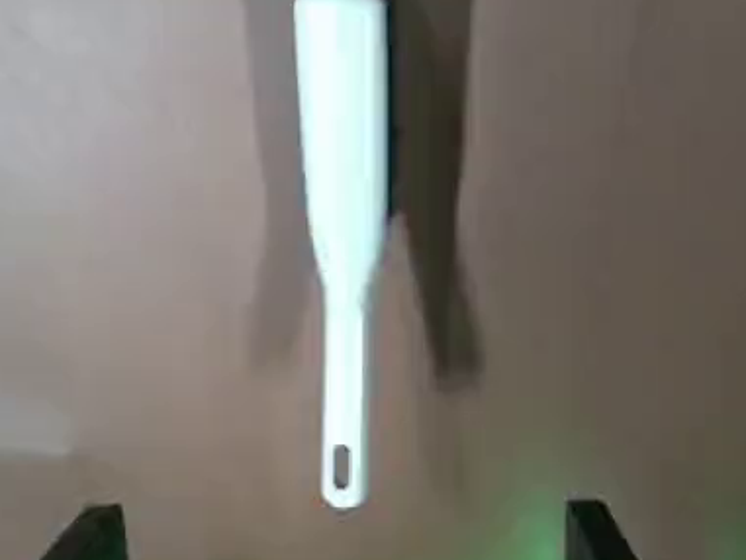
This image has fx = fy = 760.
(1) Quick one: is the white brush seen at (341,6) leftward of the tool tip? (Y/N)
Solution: Y
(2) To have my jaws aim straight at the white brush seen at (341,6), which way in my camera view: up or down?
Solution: up
